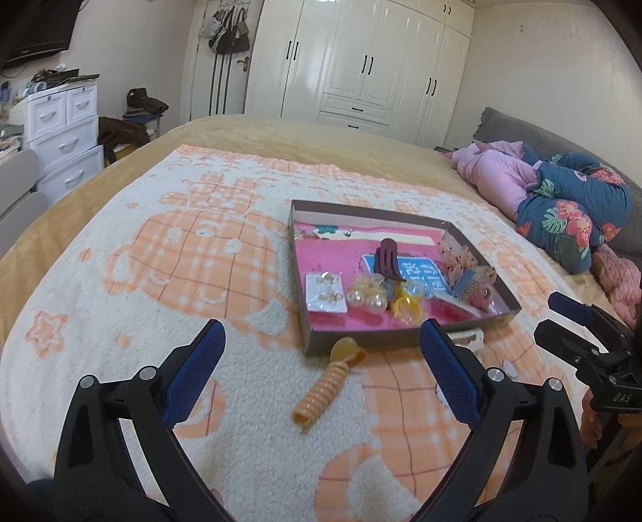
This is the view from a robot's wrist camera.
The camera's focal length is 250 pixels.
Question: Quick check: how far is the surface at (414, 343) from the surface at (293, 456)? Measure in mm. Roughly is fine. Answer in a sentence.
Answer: It comes to 156 mm.

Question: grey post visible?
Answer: Nope

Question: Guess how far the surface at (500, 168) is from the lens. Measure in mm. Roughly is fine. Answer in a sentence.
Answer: It's roughly 776 mm from the lens.

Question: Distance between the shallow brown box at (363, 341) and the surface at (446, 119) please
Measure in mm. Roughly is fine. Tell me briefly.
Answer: Around 3145 mm, point to point.

